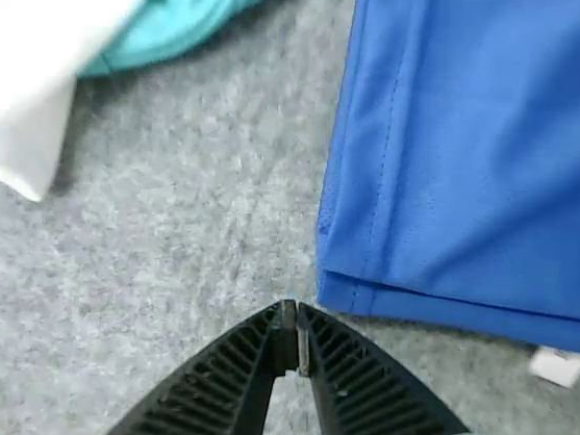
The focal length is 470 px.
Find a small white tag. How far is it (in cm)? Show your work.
Pixel: (559, 366)
Edge pixels: (552, 382), (562, 350)
Apparent size = sqrt((562 - 552)^2 + (382 - 350)^2) = 34 px
Real size ≈ 1.0 cm
Depth = focal length * real size / apparent size = 470 * 1.0 / 34 = 13.8 cm
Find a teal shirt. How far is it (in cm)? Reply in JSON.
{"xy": [172, 25], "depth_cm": 13.5}
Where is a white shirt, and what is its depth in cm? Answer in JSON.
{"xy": [45, 65], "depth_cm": 12.7}
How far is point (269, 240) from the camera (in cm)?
15.2
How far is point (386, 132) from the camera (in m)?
0.138
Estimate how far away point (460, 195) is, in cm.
13.5
